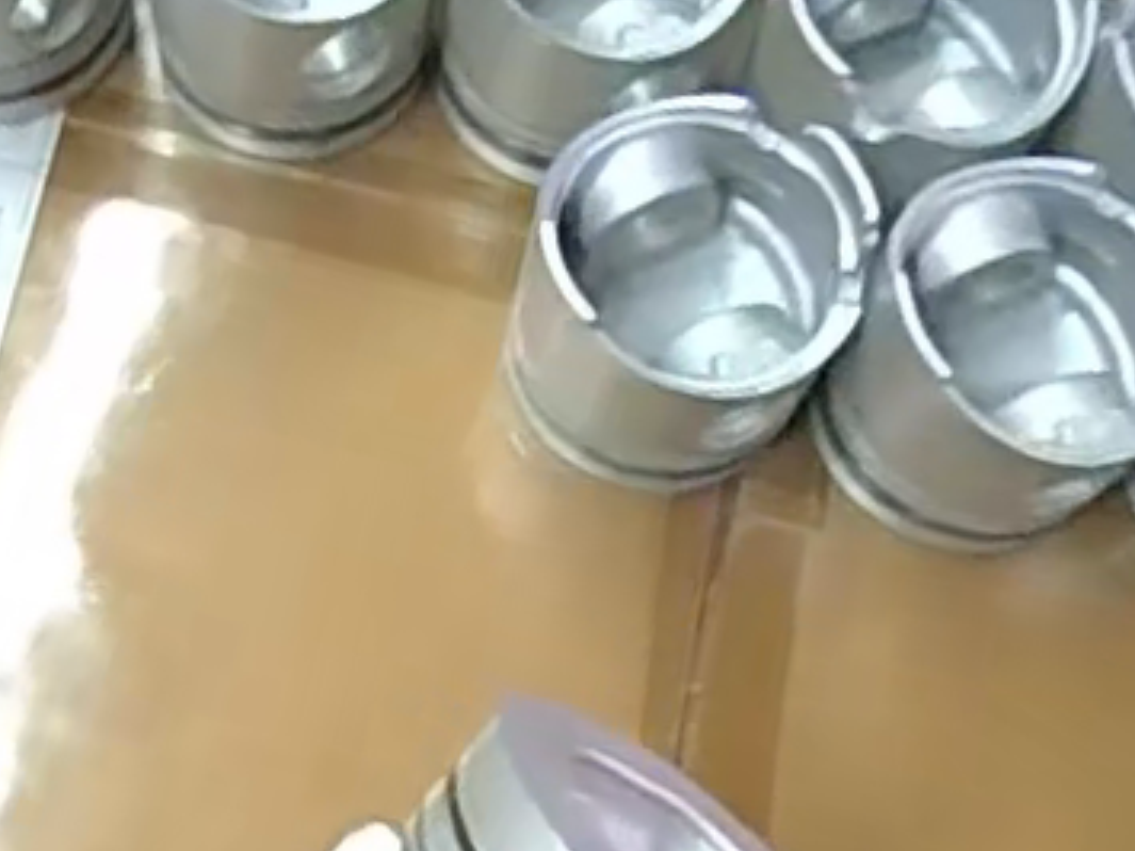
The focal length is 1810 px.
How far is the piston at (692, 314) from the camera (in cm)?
51.8
